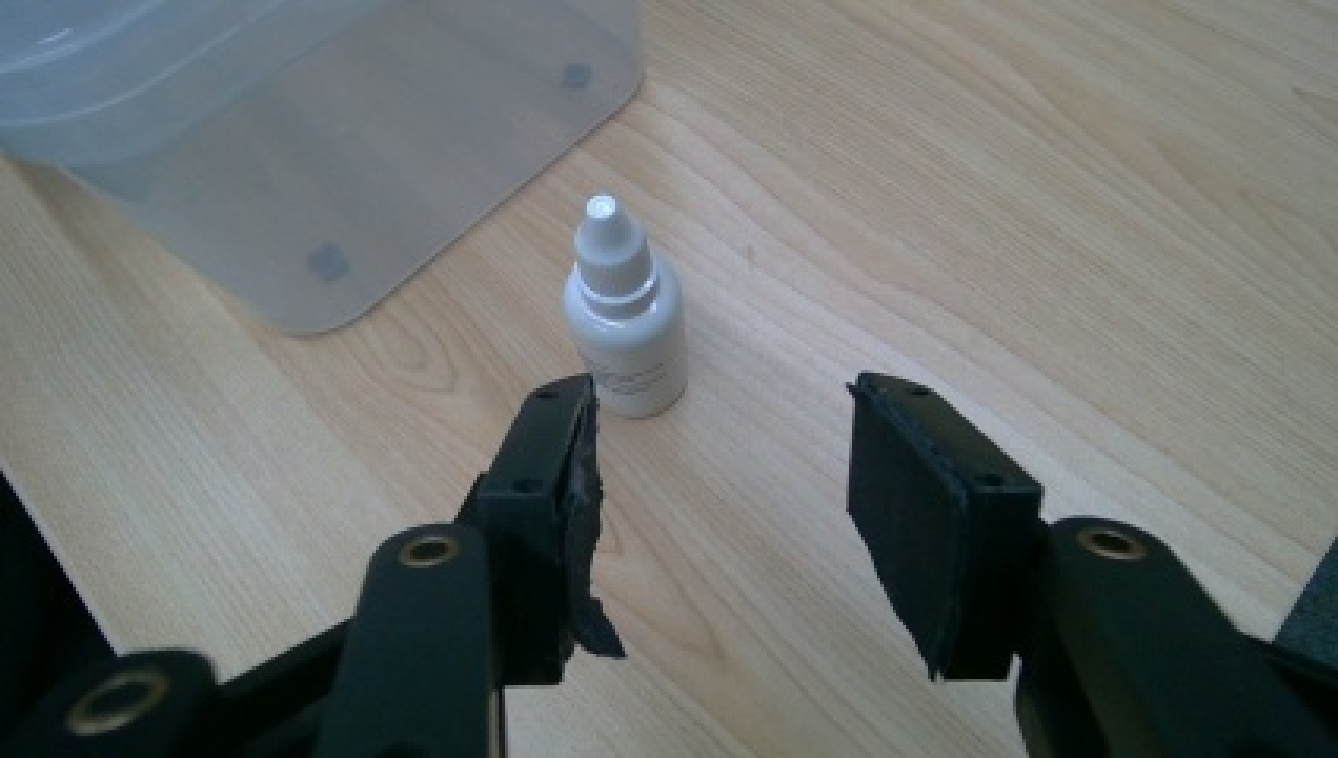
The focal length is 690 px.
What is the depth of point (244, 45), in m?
0.147
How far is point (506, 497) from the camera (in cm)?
7.2
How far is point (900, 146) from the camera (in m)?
0.250
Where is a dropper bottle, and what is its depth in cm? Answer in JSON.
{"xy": [626, 317], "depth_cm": 16.6}
